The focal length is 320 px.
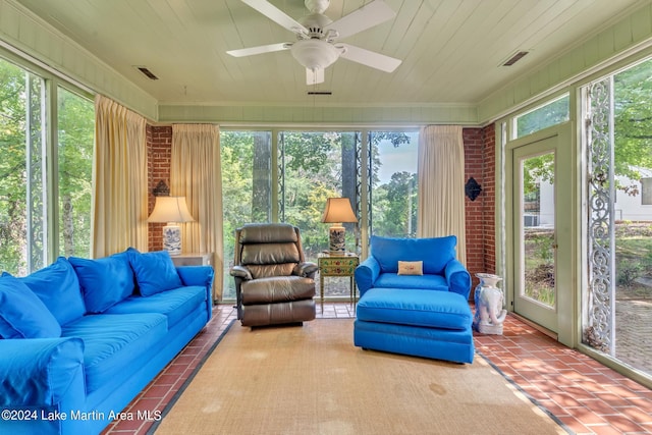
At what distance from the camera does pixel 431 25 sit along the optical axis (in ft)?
8.04

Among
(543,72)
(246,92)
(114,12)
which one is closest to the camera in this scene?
(114,12)

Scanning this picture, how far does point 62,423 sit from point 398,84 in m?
3.83

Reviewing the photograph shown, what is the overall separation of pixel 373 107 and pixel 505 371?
11.0ft

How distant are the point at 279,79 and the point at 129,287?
2.52 meters

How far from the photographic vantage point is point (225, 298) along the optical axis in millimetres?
4371

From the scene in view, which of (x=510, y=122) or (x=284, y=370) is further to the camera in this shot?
(x=510, y=122)

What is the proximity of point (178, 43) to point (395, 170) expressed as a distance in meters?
2.97

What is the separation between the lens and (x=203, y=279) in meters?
3.33

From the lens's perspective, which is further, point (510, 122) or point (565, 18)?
point (510, 122)

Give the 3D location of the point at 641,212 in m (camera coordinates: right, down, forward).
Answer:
(2.34, -0.04, 2.38)

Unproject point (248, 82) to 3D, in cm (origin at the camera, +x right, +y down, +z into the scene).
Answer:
(-85, -148, 352)

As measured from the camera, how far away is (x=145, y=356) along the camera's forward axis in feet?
7.00

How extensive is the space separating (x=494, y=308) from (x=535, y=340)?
17.0 inches

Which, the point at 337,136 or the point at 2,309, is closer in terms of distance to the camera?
the point at 2,309

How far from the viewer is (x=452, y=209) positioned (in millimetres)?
4297

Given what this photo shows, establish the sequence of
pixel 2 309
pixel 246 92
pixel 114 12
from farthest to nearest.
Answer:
pixel 246 92
pixel 114 12
pixel 2 309

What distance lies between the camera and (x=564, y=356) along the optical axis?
2.74 m

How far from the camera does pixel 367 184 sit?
4.47 metres

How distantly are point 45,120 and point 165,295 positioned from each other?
1.72 m

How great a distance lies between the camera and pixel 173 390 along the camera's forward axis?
222 centimetres

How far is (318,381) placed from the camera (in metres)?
2.32

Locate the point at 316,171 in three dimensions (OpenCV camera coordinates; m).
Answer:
(-0.13, -0.64, 4.45)
